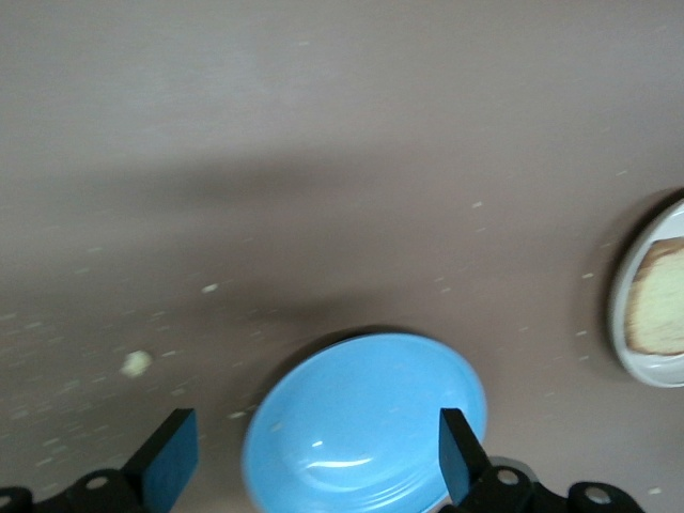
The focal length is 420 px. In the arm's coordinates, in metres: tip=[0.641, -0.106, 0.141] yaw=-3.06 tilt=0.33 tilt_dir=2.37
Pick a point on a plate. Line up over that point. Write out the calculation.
Plate: at (343, 438)
Spot straight below the gripper: (286, 283)
Error right in the picture ≈ 0.037 m
Error up in the picture ≈ -0.141 m
Picture right, in the arm's axes = (cos(yaw), sin(yaw)) = (cos(-3.06), sin(-3.06)) = (-0.997, -0.082)
Picture up, in the arm's axes = (-sin(yaw), cos(yaw)) = (0.082, -0.997)
Move = error right × picture right + error up × picture up = 0.037 × (-0.997, -0.082) + (-0.141) × (0.082, -0.997) = (-0.048, 0.138) m
Goal = tip + move = (0.641, -0.106) + (-0.048, 0.138) = (0.593, 0.032) m
Length of the move = √((-0.048)² + 0.138²) = 0.146 m
Lined up to begin with (within 0.02 m)? 0.146 ≥ 0.02, so no
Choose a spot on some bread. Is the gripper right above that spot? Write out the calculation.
Bread: at (654, 323)
Spot straight below the gripper: (286, 283)
Error right in the picture ≈ 0.326 m
Error up in the picture ≈ -0.069 m
Picture right, in the arm's axes = (cos(yaw), sin(yaw)) = (cos(-3.06), sin(-3.06)) = (-0.997, -0.082)
Picture up, in the arm's axes = (-sin(yaw), cos(yaw)) = (0.082, -0.997)
Move = error right × picture right + error up × picture up = 0.326 × (-0.997, -0.082) + (-0.069) × (0.082, -0.997) = (-0.331, 0.042) m
Goal = tip + move = (0.641, -0.106) + (-0.331, 0.042) = (0.310, -0.064) m
Length of the move = √((-0.331)² + 0.042²) = 0.334 m
Lined up (within 0.02 m)? 0.334 ≥ 0.02, so no
